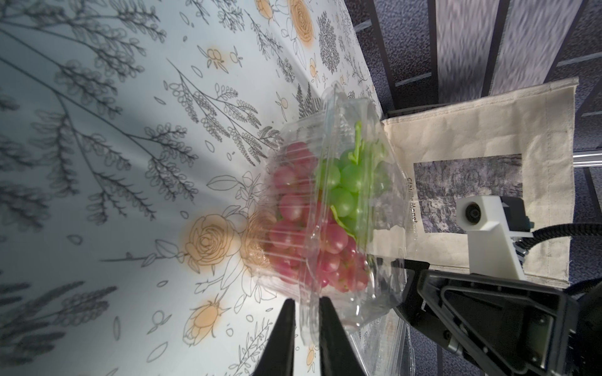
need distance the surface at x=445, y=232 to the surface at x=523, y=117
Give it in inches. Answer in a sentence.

From the surface at x=445, y=232 to the surface at x=523, y=117 it is 9.7 in.

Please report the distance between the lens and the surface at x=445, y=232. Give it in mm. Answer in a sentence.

The surface at x=445, y=232 lies at roughly 472 mm from the camera.

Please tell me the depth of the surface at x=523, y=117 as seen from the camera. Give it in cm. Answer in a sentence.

The distance from the camera to the surface at x=523, y=117 is 33.1 cm.

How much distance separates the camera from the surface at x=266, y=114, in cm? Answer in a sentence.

In camera coordinates, the surface at x=266, y=114 has a depth of 15.8 cm.

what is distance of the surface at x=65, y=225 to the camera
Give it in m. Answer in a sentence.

The z-distance from the camera to the surface at x=65, y=225 is 0.071 m.

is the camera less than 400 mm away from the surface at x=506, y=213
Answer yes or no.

Yes.

